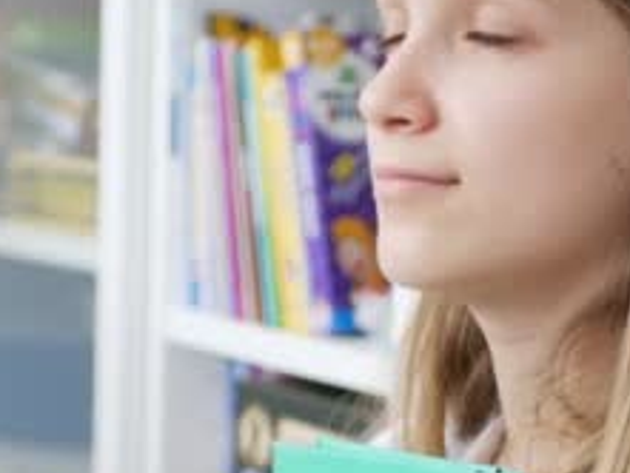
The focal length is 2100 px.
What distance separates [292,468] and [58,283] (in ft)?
3.32

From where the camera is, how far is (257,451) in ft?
5.69

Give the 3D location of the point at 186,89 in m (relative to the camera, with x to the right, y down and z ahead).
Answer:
(-0.11, -0.12, 1.77)

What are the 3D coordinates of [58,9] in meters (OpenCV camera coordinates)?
(-0.25, -0.22, 2.04)

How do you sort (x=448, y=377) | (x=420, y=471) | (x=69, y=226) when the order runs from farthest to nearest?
(x=69, y=226)
(x=448, y=377)
(x=420, y=471)

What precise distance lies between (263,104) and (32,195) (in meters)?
0.53

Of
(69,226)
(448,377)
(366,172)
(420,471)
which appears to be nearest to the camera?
(420,471)

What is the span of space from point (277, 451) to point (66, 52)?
1.00m

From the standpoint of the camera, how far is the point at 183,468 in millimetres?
1806

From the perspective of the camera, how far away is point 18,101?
7.02ft

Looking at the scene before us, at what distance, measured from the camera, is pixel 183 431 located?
1803 mm

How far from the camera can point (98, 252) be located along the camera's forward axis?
6.29ft

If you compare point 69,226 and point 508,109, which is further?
point 69,226

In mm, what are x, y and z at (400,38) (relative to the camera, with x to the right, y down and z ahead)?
(45, -104, 1115)

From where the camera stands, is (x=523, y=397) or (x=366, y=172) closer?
(x=523, y=397)

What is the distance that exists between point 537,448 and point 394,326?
33 centimetres

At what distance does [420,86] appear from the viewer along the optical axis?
1058mm

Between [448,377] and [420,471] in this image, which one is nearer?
[420,471]

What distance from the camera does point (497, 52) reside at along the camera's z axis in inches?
41.0

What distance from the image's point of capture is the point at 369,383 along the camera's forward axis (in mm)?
1515

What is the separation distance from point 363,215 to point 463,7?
0.58m

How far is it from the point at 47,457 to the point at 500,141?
3.81 ft

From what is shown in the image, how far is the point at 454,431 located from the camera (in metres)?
1.23
